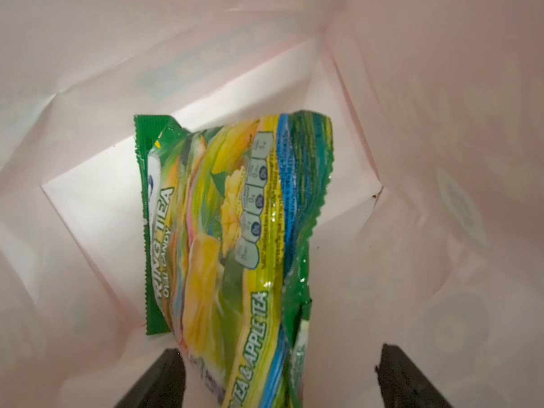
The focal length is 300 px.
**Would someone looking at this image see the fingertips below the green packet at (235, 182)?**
Yes.

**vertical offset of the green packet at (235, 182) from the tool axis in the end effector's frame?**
Up: 3.7 centimetres.

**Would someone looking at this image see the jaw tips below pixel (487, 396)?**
No.

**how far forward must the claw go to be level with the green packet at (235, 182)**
Around 4.4 centimetres.

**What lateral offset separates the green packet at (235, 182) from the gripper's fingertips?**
Left: 1.9 centimetres.

